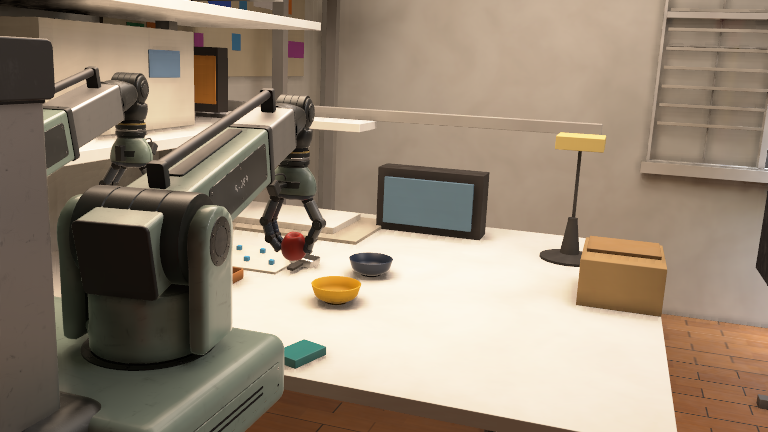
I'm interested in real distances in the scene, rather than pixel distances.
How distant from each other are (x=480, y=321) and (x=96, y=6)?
1300mm

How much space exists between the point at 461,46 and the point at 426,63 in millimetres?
223

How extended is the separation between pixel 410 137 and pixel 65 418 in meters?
3.641

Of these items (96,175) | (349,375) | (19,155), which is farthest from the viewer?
(96,175)

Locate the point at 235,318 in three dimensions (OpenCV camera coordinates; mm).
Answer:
(-330, 228, 1575)

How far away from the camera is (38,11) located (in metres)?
2.209

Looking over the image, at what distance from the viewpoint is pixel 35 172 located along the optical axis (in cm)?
58.6

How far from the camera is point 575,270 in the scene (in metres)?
2.071

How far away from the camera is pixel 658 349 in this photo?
150.0 centimetres

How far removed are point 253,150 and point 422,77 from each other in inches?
127.02

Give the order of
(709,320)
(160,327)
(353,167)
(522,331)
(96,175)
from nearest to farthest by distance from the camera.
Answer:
(160,327)
(522,331)
(96,175)
(709,320)
(353,167)

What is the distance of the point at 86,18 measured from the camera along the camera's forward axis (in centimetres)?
240.7

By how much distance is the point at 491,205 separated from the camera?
4108 millimetres

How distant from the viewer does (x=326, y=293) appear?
5.427 feet

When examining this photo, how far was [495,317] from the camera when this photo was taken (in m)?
1.651

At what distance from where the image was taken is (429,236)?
240.8 centimetres

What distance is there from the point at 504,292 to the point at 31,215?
1.405 meters

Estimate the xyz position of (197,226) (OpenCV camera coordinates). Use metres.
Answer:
(-0.196, 0.011, 0.744)

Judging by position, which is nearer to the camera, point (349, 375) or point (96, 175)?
point (349, 375)

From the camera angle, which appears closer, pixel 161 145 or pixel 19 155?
pixel 19 155

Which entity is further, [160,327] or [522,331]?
[522,331]

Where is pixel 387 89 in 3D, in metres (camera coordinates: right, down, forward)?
(0.021, -0.747, 4.178)

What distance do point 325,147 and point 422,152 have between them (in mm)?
573
